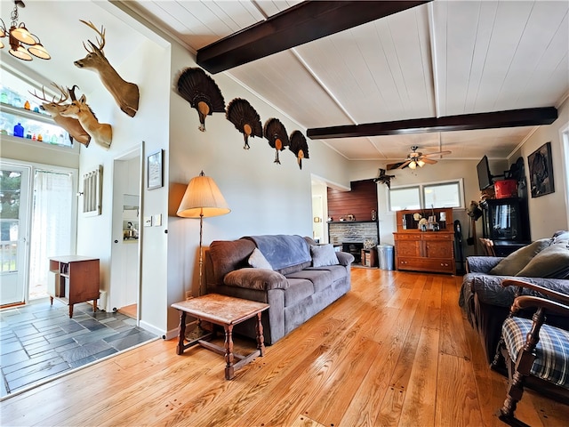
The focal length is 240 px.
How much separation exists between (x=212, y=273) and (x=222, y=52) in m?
2.41

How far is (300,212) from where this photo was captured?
471 cm

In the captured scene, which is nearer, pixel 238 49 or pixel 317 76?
pixel 238 49

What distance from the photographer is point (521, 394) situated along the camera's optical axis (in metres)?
1.27

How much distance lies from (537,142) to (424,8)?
3.38 metres

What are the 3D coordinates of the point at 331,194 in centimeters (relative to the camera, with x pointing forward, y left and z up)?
(759, -148, 61)

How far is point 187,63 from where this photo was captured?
8.86ft

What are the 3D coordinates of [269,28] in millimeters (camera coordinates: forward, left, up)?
(2191, 135, 1695)

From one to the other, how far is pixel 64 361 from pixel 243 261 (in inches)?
68.1

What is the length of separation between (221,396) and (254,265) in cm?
130

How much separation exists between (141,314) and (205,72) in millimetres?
2925

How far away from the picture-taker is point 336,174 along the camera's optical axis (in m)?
6.36

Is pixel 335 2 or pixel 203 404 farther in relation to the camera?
pixel 335 2

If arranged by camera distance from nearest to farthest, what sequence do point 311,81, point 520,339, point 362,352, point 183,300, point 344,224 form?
point 520,339, point 362,352, point 183,300, point 311,81, point 344,224

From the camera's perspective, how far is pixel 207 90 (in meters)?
2.87

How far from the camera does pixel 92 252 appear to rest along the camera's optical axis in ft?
12.2

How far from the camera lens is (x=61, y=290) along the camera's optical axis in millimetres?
3324

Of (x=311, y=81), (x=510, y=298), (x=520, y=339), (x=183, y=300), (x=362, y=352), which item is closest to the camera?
(x=520, y=339)

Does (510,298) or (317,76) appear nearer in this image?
(510,298)

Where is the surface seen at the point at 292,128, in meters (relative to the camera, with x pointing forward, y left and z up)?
(4.59, -0.15, 1.63)

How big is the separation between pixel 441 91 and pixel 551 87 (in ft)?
3.69

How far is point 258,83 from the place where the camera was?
3.36m

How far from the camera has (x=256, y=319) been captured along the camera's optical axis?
216 cm
